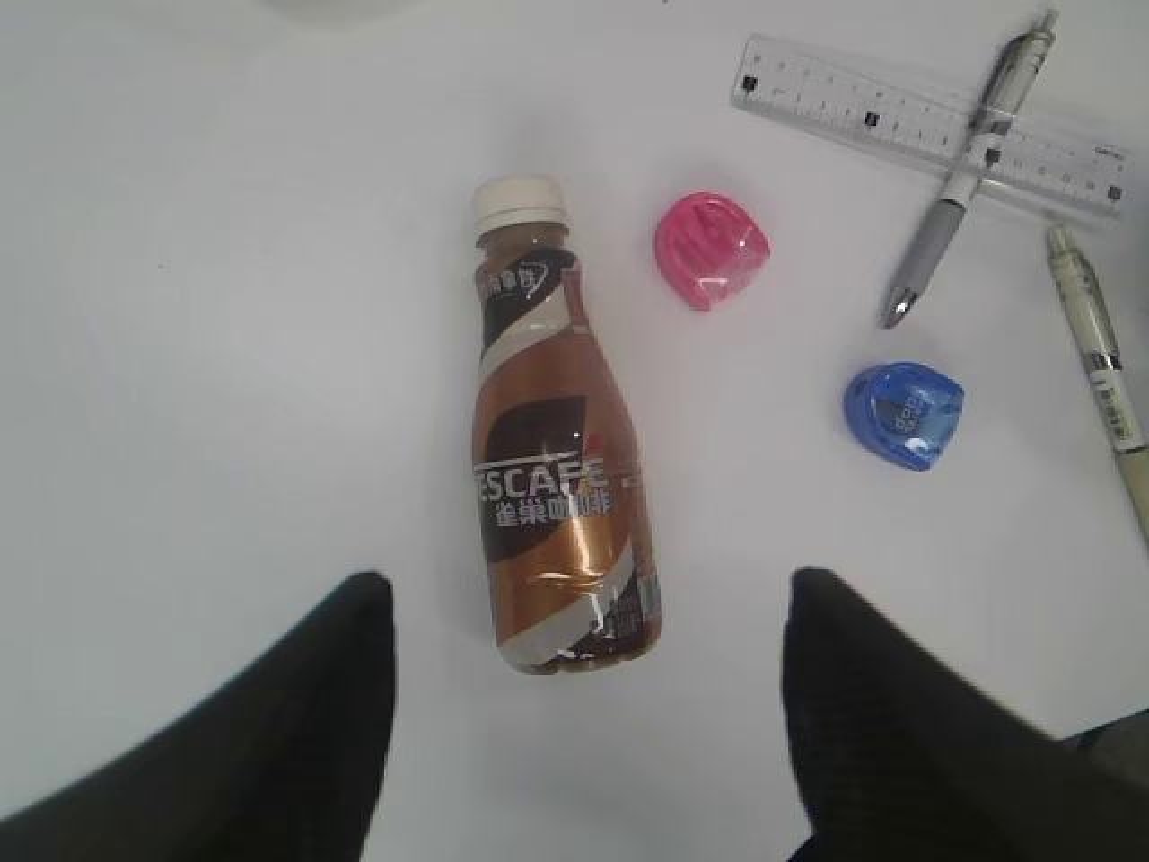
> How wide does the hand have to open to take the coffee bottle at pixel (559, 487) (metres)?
0.053m
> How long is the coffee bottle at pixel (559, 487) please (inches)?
6.4in
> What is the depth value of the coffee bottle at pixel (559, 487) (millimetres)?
278mm
